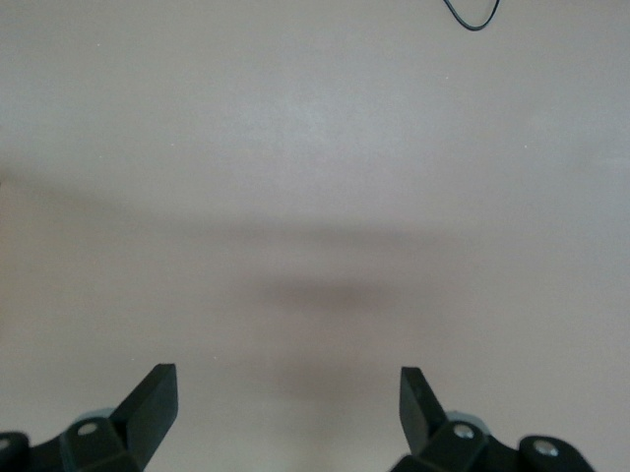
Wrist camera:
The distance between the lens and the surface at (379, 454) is 65.3 centimetres.
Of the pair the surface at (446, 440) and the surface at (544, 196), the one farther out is the surface at (544, 196).
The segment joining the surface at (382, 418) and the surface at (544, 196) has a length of 42.4 centimetres.
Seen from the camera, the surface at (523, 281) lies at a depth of 58.4 centimetres.
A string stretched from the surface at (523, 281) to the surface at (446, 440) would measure 55.9 centimetres.
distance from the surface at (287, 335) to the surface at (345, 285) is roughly 11.8 centimetres
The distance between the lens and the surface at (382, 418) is 63.7 centimetres.
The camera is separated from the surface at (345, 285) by 58.8 centimetres.
